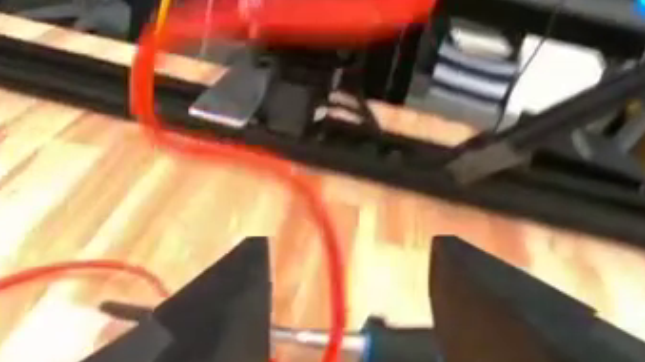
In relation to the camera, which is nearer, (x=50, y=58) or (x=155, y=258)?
(x=155, y=258)

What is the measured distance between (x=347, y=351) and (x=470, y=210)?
0.743 feet

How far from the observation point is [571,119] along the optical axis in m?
0.489

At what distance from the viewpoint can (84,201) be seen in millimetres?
417

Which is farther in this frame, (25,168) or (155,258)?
(25,168)

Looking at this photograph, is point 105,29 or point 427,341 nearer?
point 427,341

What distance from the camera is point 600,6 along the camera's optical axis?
0.844 metres

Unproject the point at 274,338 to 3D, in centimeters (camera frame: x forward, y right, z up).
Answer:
(34.5, -2.7, -8.7)

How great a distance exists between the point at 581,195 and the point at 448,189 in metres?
0.125

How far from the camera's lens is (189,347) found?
6.5 cm

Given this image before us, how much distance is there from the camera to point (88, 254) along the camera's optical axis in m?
0.371

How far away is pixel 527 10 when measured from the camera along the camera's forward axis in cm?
82.7

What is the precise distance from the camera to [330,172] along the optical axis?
0.529m

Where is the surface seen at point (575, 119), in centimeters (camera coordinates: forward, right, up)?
(48.9, 19.5, 4.8)

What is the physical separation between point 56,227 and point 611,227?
1.414ft

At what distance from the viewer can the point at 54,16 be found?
9.195ft

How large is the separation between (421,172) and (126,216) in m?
0.243

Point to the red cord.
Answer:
(295, 20)
